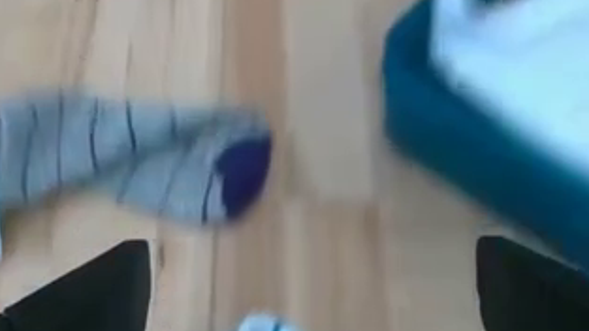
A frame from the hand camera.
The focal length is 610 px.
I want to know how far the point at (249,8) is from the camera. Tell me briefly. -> The distance from the camera to the point at (249,8) is 36.4 cm.
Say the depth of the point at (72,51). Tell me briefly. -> The point at (72,51) sits 34.4 cm from the camera.
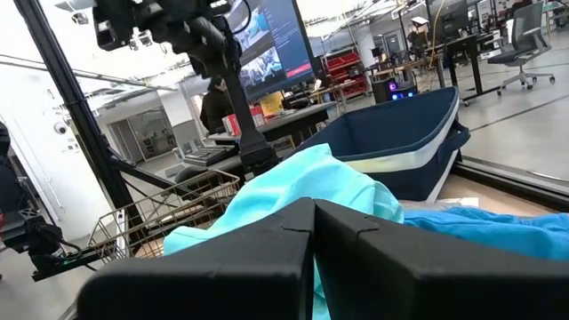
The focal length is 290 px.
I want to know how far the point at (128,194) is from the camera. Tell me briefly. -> The distance from the camera to the point at (128,194) is 73.0 cm.
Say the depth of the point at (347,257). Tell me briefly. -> The point at (347,257) sits 6.8 cm from the camera.
